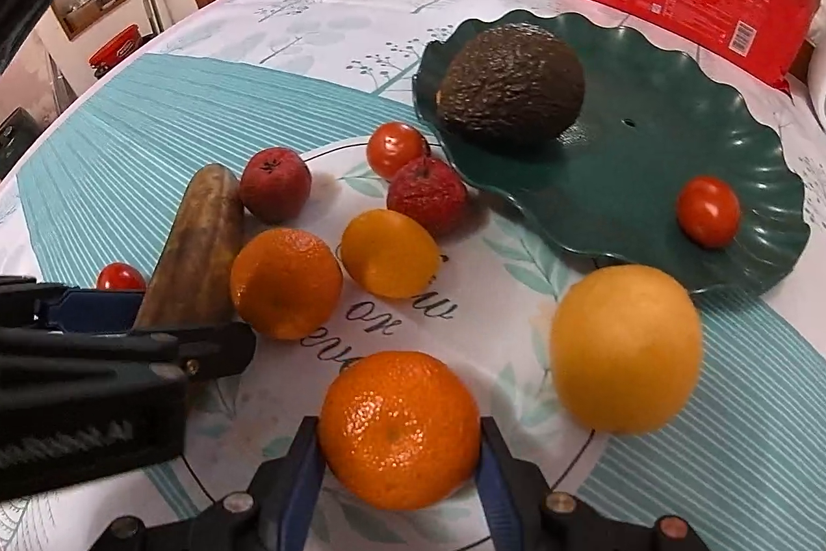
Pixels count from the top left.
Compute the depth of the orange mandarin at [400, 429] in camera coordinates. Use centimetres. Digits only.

9.8

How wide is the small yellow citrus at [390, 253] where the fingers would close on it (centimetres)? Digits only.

3.6

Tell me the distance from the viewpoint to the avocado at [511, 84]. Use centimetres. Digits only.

14.1

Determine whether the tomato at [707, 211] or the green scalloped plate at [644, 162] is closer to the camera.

tomato

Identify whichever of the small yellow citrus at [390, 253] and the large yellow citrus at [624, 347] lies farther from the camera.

small yellow citrus

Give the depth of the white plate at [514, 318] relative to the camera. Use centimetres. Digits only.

14.6

